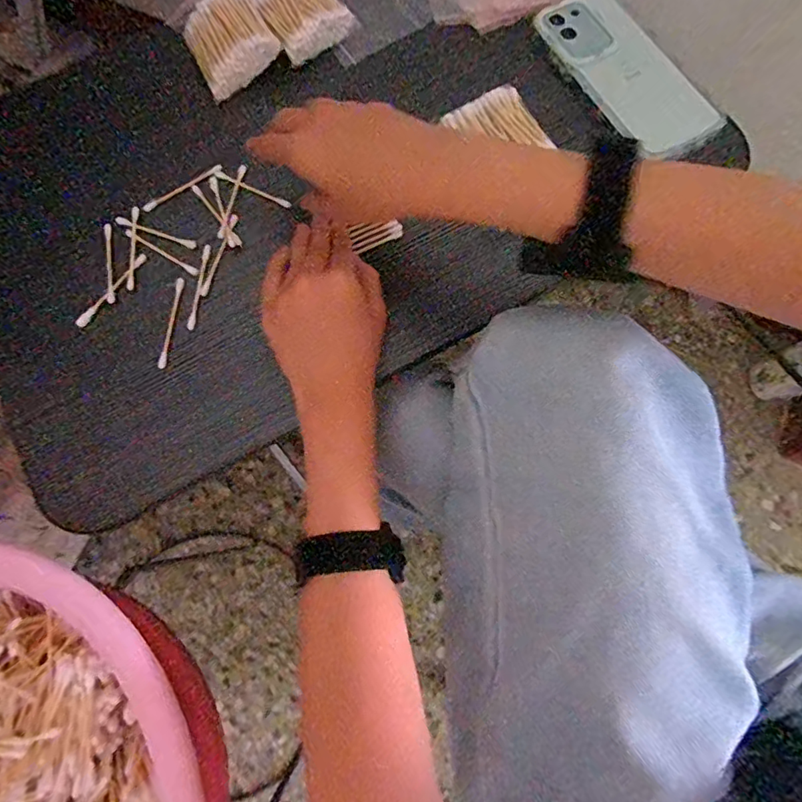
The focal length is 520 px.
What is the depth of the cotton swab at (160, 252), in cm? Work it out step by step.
Opposite edges: (126, 231), (197, 274)
Physical span ≈ 6.4 cm
Apparent span = √((197 − 126)² + (274 − 231)²) = 83 px
Distance from the camera = focal length × physical span ÷ apparent span = 520 × 6.4 ÷ 83 = 40.1 cm
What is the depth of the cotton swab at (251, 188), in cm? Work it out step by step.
Opposite edges: (214, 171), (291, 205)
Physical span ≈ 6.7 cm
Apparent span = √((291 − 214)² + (205 − 171)²) = 84 px
Distance from the camera = focal length × physical span ÷ apparent span = 520 × 6.7 ÷ 84 = 41.5 cm
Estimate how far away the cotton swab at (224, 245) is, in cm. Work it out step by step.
Opposite edges: (236, 214), (205, 296)
Physical span ≈ 6.7 cm
Apparent span = √((236 − 205)² + (296 − 214)²) = 88 px
Distance from the camera = focal length × physical span ÷ apparent span = 520 × 6.7 ÷ 88 = 39.6 cm
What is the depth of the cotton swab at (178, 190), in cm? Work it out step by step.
Opposite edges: (142, 210), (222, 167)
Physical span ≈ 7.1 cm
Apparent span = √((222 − 142)² + (210 − 167)²) = 91 px
Distance from the camera = focal length × physical span ÷ apparent span = 520 × 7.1 ÷ 91 = 40.6 cm
